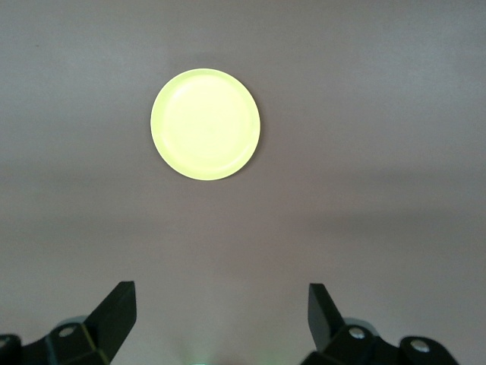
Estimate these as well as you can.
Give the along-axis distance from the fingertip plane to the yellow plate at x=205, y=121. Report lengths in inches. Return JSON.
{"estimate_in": 14.0}
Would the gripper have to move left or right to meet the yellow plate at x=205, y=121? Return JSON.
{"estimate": "left"}
